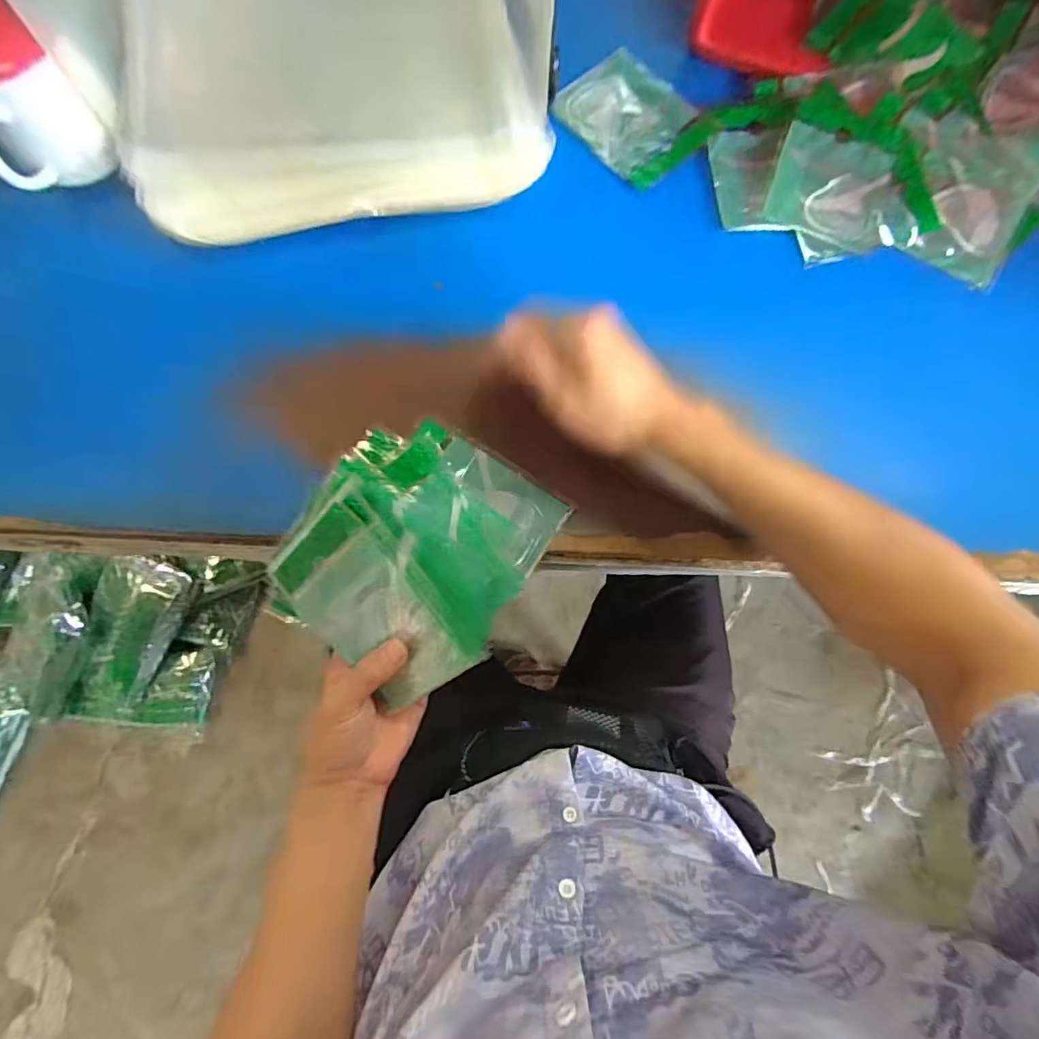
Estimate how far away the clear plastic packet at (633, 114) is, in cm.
49.7
